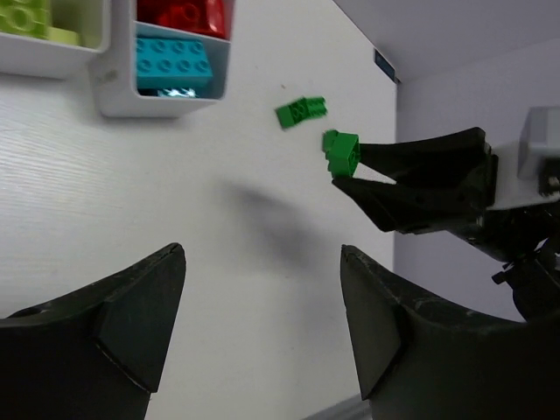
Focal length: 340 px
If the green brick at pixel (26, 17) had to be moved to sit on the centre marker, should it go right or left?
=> right
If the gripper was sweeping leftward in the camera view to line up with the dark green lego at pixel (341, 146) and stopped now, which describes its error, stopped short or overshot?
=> overshot
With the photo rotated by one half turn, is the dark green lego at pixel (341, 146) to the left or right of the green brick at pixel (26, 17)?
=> left
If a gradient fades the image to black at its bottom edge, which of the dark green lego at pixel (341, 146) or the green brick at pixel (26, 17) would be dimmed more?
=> the dark green lego
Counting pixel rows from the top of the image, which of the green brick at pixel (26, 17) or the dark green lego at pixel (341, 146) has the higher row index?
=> the dark green lego
